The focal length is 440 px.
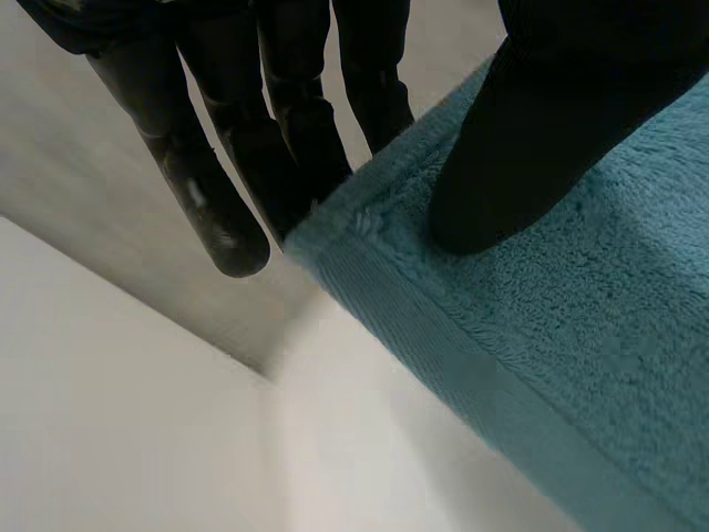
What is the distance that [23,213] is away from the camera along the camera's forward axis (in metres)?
0.52

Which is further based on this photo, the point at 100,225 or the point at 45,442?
the point at 100,225

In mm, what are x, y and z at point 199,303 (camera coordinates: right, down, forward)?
(-216, 46, 601)

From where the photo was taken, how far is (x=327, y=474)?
364mm

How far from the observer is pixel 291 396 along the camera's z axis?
19.55 inches

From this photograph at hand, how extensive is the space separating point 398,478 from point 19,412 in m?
0.28

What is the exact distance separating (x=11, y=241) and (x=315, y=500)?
0.43 m

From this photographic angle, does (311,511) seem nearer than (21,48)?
Yes

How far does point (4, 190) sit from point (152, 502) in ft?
1.36

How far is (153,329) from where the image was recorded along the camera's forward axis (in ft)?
1.74

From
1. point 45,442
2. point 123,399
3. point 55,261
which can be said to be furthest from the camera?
point 55,261

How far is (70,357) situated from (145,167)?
0.826 ft

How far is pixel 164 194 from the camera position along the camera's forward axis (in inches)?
21.68

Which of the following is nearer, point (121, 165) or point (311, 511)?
point (311, 511)

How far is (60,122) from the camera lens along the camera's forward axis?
0.50 m

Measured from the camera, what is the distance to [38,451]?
29.7cm

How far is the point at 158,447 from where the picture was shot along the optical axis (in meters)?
0.38

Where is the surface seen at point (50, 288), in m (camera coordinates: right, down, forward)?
(-0.321, 0.020, 0.453)

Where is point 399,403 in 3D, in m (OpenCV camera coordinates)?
(0.035, 0.107, 0.345)

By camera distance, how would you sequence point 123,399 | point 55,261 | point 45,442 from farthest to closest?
1. point 55,261
2. point 123,399
3. point 45,442

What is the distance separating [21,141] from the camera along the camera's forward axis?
0.50 meters

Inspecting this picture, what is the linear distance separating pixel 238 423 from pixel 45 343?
0.21 m

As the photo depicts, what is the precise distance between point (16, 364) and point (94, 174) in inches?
10.51
